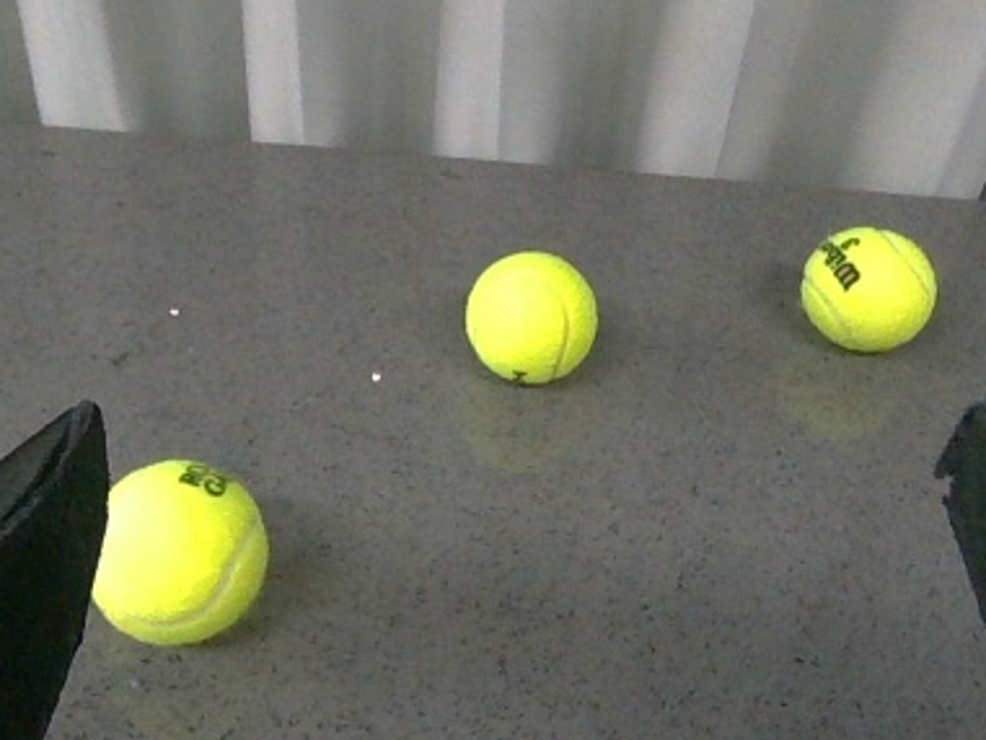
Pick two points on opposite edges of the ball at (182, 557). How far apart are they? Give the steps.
Physical span ≈ 6.4 cm
Opposite edges: (167, 644), (199, 463)
Apparent span = √((199 − 167)² + (644 − 463)²) = 184 px
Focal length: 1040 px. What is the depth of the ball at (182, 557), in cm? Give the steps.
Depth = focal length × physical span ÷ apparent span = 1040 × 6.4 ÷ 184 = 36.2 cm
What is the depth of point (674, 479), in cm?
47.8
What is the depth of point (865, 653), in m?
0.402
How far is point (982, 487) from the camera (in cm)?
9.4
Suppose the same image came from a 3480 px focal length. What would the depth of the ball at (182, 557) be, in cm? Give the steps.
Depth = focal length × physical span ÷ apparent span = 3480 × 6.4 ÷ 184 = 121.0 cm
